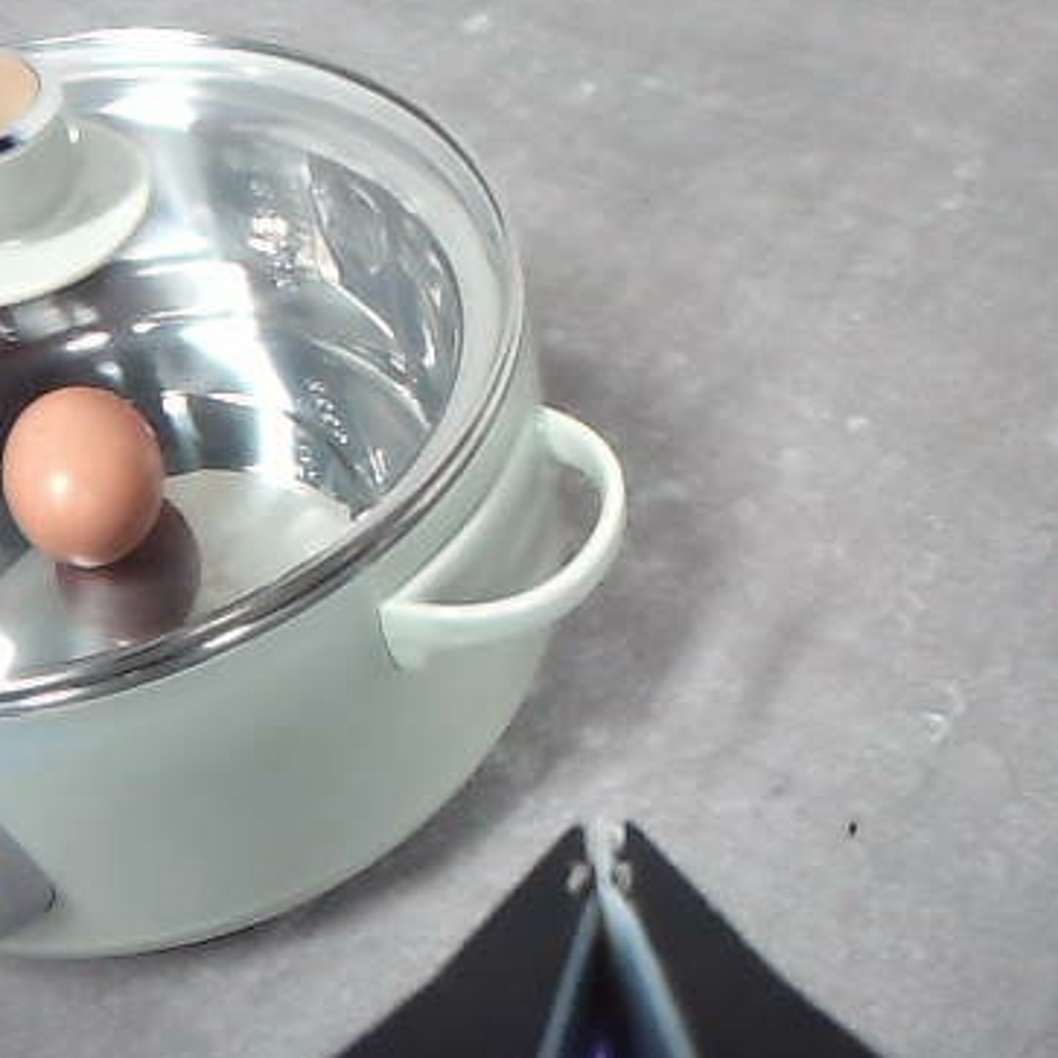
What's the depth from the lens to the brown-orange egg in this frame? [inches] 14 inches
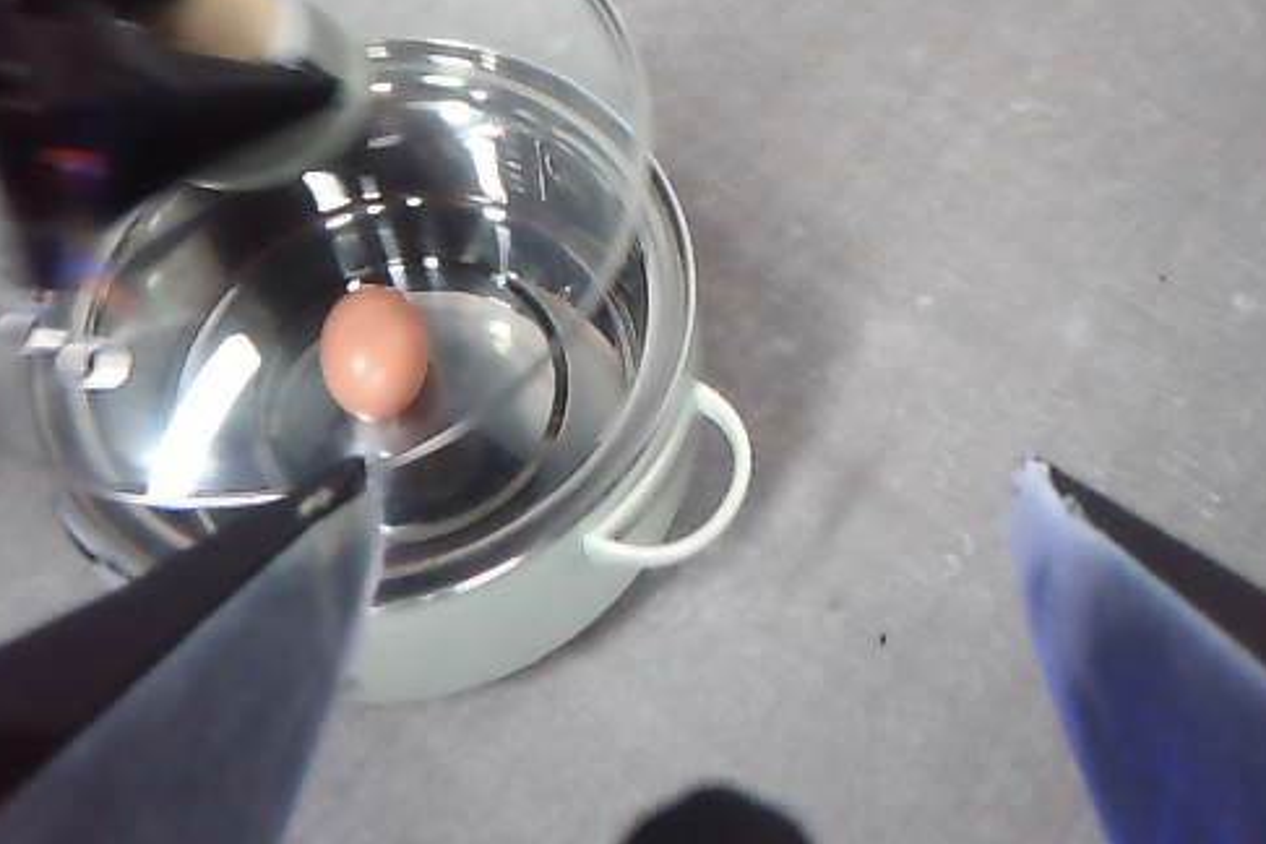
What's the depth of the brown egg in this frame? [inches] 18 inches
